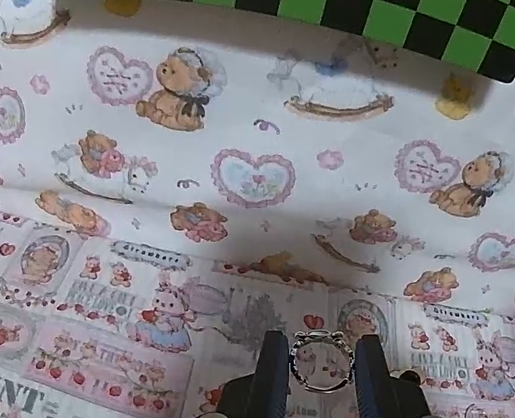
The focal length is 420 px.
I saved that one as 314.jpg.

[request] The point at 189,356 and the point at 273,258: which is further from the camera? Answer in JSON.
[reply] {"estimate": "point at 273,258"}
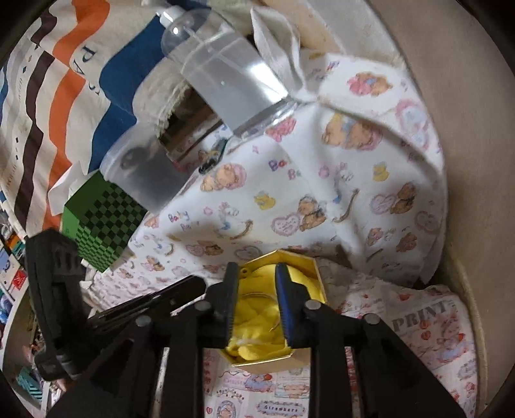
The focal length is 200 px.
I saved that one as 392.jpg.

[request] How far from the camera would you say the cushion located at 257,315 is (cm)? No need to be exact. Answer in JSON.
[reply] {"estimate_cm": 18}
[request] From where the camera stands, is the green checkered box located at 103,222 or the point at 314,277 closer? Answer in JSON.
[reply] {"estimate": "point at 314,277"}
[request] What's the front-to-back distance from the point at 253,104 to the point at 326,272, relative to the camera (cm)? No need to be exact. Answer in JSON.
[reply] {"estimate_cm": 3}
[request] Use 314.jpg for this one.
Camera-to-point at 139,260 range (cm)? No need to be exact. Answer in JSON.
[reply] {"estimate_cm": 21}
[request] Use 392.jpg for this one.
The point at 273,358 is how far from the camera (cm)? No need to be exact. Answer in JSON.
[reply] {"estimate_cm": 12}
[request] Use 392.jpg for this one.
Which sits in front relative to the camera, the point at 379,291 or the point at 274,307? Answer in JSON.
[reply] {"estimate": "point at 379,291"}
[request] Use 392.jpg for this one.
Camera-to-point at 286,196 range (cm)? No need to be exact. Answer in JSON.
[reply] {"estimate_cm": 17}
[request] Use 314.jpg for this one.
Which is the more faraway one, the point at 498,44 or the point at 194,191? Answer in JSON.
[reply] {"estimate": "point at 194,191"}
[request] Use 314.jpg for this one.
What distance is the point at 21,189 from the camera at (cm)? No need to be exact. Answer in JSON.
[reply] {"estimate_cm": 21}
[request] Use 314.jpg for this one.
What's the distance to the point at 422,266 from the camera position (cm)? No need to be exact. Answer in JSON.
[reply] {"estimate_cm": 20}
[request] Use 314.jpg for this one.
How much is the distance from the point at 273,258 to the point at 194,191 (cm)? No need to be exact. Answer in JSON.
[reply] {"estimate_cm": 6}
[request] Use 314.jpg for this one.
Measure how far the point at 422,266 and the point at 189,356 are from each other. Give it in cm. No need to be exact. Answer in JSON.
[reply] {"estimate_cm": 12}
